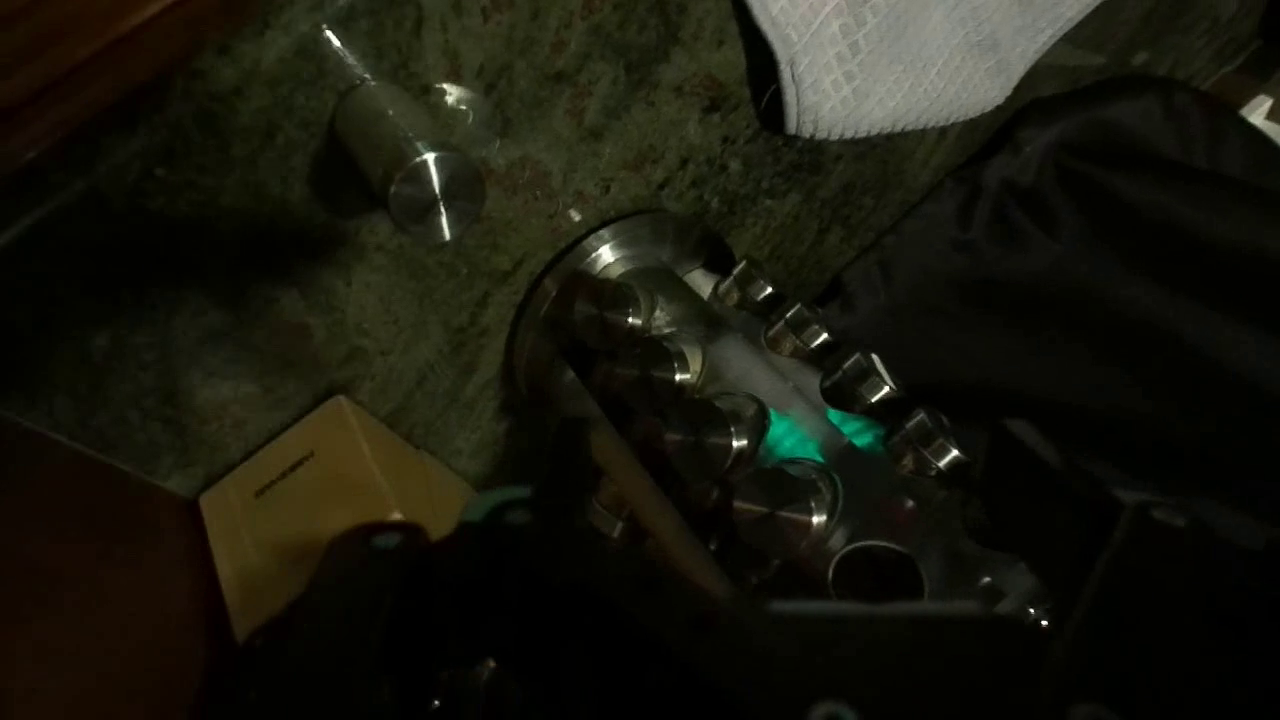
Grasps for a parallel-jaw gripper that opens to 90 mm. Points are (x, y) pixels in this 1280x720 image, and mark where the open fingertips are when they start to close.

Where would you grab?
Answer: [[358, 214], [475, 130]]

